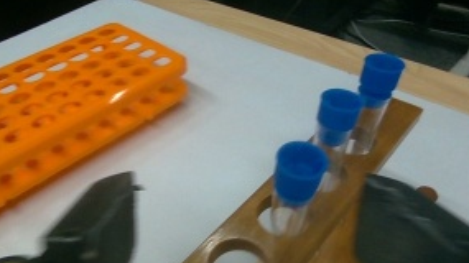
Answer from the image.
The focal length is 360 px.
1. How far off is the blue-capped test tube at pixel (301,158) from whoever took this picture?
Maybe 11.6 cm.
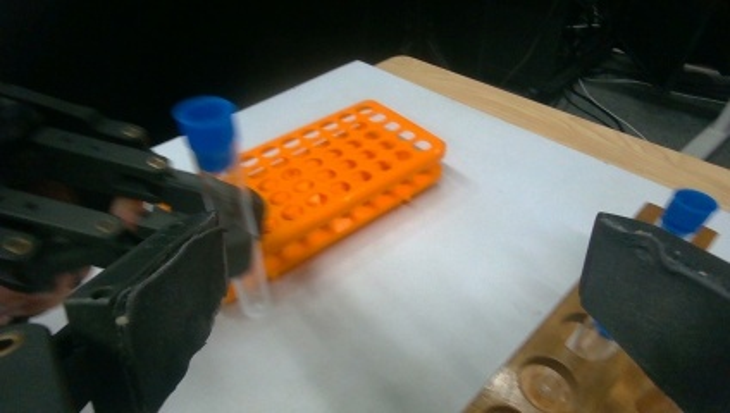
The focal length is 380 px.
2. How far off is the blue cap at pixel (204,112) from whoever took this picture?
Maybe 11.0 cm.
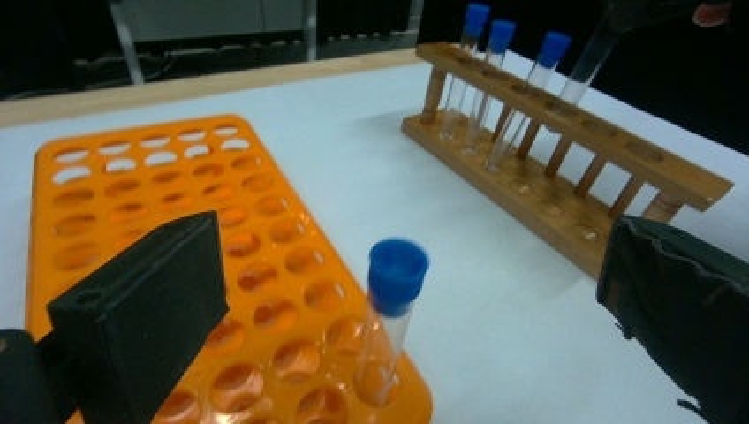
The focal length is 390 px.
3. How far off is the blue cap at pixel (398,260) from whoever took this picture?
Maybe 10.7 cm.
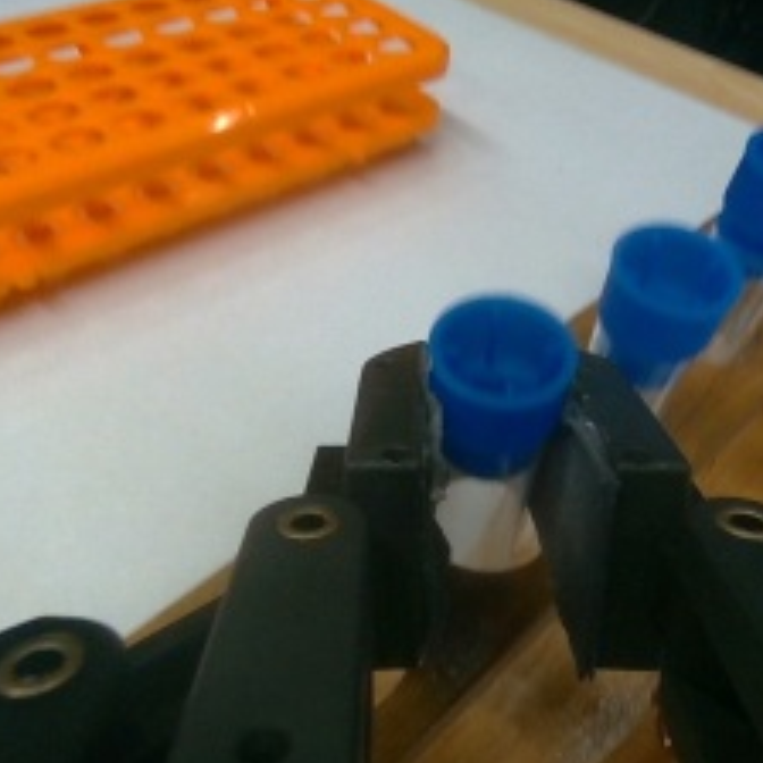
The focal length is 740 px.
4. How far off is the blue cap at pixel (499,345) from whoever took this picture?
Maybe 8.5 cm.
